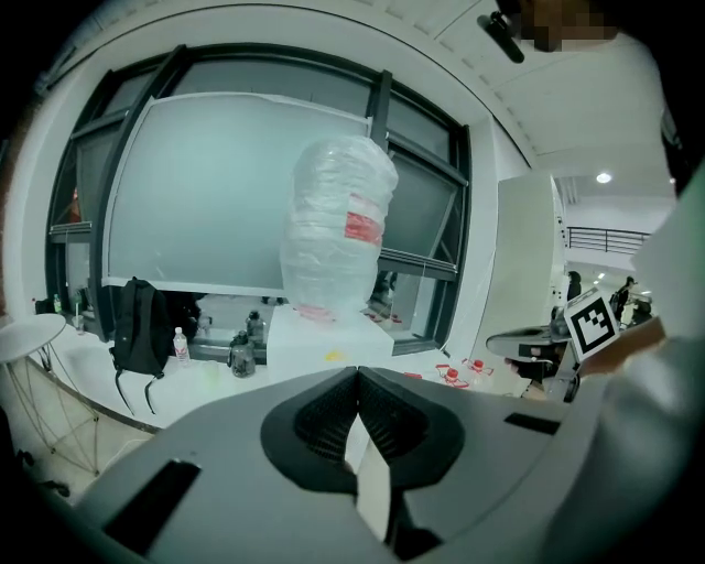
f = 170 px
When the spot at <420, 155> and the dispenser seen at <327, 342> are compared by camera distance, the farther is the spot at <420, 155>.
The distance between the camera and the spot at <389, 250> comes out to 39 inches.
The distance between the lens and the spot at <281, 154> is 30 inches.
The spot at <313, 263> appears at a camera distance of 13 inches.
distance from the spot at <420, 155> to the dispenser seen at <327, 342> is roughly 51 inches
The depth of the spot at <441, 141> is 48 inches.
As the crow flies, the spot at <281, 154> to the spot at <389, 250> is 33 inches.
